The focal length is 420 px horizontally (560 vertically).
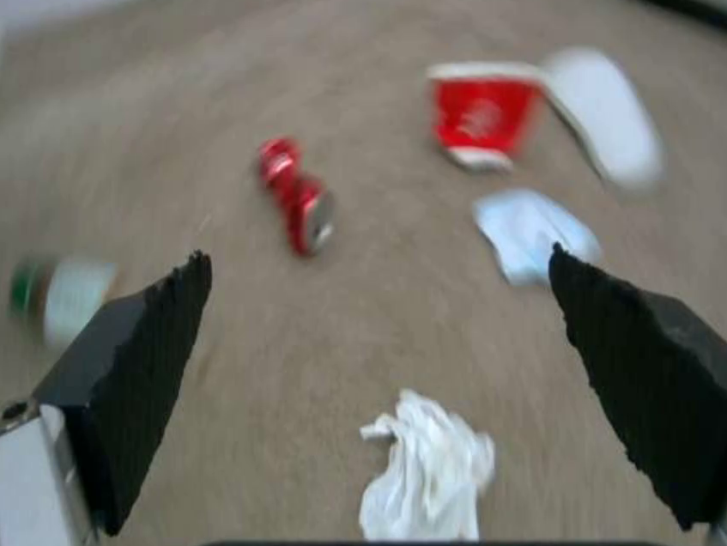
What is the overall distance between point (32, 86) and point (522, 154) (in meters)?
0.709

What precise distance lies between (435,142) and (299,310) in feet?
1.007

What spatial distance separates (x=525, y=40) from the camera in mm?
847

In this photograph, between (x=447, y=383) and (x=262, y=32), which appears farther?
(x=262, y=32)

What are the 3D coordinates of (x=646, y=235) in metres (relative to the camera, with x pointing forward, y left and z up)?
(0.554, -0.370, 0.037)

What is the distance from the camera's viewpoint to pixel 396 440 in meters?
0.355

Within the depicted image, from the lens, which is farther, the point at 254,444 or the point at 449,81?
the point at 449,81

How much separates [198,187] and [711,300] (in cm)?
62.0

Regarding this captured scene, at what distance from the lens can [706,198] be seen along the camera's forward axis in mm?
619

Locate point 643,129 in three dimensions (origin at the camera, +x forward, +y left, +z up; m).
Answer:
(0.609, -0.402, 0.156)

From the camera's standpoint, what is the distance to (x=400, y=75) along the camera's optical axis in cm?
70.8

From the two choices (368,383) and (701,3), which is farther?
(701,3)

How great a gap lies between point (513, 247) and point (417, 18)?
516 mm

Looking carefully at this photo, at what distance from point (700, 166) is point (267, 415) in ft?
2.351

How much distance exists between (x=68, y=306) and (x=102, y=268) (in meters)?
0.089

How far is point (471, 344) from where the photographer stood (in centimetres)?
42.1

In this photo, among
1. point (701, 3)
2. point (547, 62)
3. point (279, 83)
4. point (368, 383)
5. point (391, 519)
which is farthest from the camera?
point (701, 3)

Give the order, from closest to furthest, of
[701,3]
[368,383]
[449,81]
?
[368,383] < [449,81] < [701,3]

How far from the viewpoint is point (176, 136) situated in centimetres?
54.5

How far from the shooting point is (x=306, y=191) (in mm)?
435

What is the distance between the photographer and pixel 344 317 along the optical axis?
42.0 centimetres

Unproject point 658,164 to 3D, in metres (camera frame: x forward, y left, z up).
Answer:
(0.655, -0.456, 0.126)

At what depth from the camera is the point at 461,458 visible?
33.2cm
